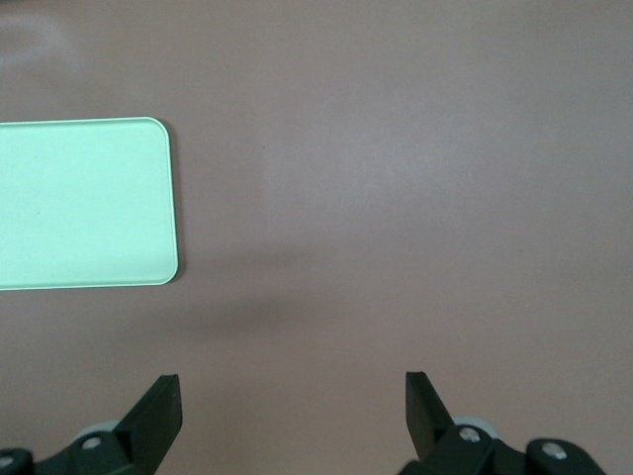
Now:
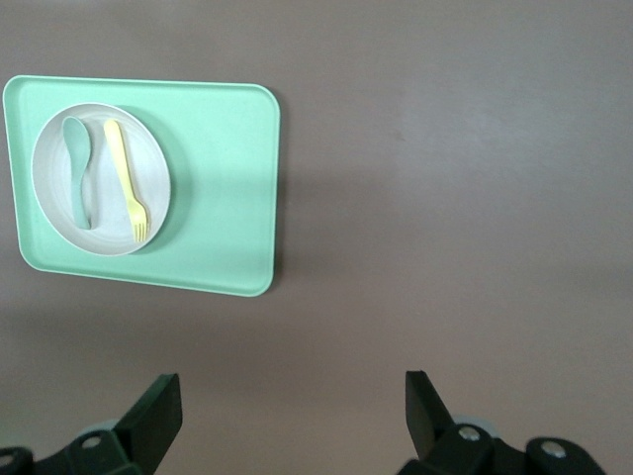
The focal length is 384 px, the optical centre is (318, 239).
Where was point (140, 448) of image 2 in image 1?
on the gripper
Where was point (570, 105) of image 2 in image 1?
[375, 114]
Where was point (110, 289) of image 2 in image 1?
[37, 298]
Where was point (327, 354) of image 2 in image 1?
[231, 325]
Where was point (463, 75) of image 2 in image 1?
[300, 99]
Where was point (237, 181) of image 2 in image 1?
[142, 192]
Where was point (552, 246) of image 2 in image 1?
[383, 214]
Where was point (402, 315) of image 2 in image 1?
[284, 283]
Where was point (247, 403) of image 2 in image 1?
hidden
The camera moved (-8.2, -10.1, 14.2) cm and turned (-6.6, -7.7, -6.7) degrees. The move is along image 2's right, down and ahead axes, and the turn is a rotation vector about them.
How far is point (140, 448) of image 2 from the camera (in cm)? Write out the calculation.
In image 1: it moves with the camera, so can't triangulate
Estimated depth ≈ 11.6 cm
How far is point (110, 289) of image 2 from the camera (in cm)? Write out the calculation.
In image 1: (37, 298)
Lens distortion: small
Without the rotation = (37, 298) rotated by (6.6, 7.7, 6.7) degrees = (109, 223)
Parallax in y = 223 − 289 = -66 px
Pixels from centre = 223 − 239 = -16 px
Depth = (focal length × move down − pixels from centre × move ahead) / parallax = (384 × (-10.1) − (-16) × 14.2) / (-66) = (-3878.4 − (-227.2)) / (-66) = -3651.2 / (-66) = 55.3 cm
